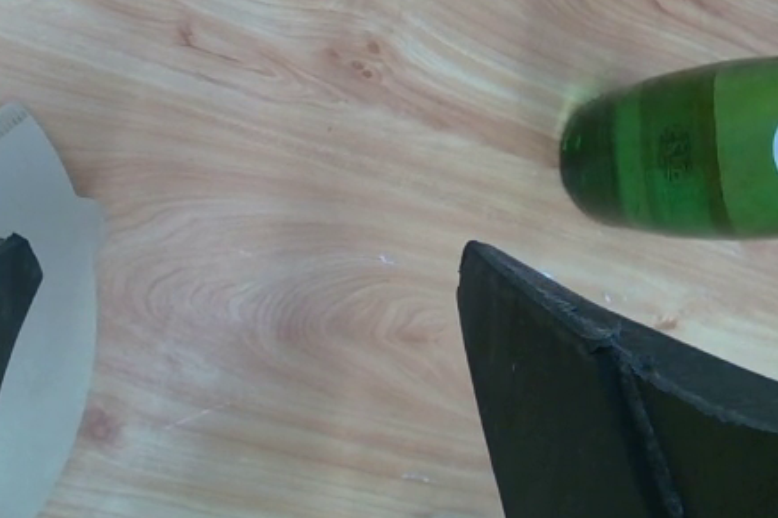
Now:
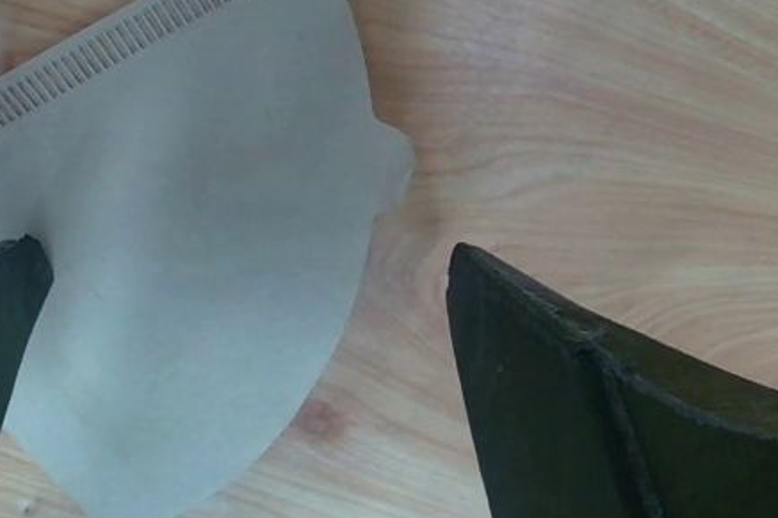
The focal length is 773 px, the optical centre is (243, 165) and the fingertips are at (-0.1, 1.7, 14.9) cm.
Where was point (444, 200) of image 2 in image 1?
[135, 245]
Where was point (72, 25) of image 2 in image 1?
out of view
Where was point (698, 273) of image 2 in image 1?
[294, 265]
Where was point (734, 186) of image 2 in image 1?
[288, 208]
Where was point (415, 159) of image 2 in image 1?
[109, 221]
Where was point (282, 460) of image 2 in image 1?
[79, 469]
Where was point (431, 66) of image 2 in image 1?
[103, 168]
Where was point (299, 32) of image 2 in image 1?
[26, 159]
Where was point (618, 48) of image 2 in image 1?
[199, 144]
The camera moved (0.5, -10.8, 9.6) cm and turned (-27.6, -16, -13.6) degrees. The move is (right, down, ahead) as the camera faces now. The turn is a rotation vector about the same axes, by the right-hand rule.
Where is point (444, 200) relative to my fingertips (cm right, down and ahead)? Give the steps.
In image 1: (135, 245)
Lens distortion: small
Without the rotation = (135, 245) rotated by (27.6, 16, 13.6) degrees = (385, -145)
Disparity in y = -145 − 200 = -345 px
Pixels from centre = -145 − 165 = -310 px
Depth = (focal length × move down − pixels from centre × move ahead) ÷ disparity = (773 × (-10.8) − (-310) × 9.6) ÷ (-345) = (-8348.4 − (-2976)) ÷ (-345) = -5372.4 ÷ (-345) = 15.6 cm
Right of the camera = (x − centre x) × depth ÷ focal length = (444 − 243) × 15.6 ÷ 773 = 4.1 cm
Down from the camera = (y − centre y) × depth ÷ focal length = (200 − 165) × 15.6 ÷ 773 = 0.7 cm
From the fingertips = (right, down, depth) − fingertips = (4.1, 0.7, 15.6) − (-0.1, 1.7, 14.9) = (4.2, -1.0, 0.7) cm
Would closing now pinch that exact spot? maybe
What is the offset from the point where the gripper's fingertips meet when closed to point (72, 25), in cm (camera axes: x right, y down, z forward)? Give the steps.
In image 1: out of view, so can't triangulate
Depth ≈ 13.8 cm
Right of the camera = (x − centre x) × depth ÷ focal length = (72 − 243) × 13.8 ÷ 773 = -3.1 cm
Down from the camera = (y − centre y) × depth ÷ focal length = (25 − 165) × 13.8 ÷ 773 = -2.5 cm
From the fingertips = (right, down, depth) − fingertips = (-3.1, -2.5, 13.8) − (-0.1, 1.7, 14.9) = (-3.0, -4.2, -1.1) cm
Would closing now pinch that exact spot? no
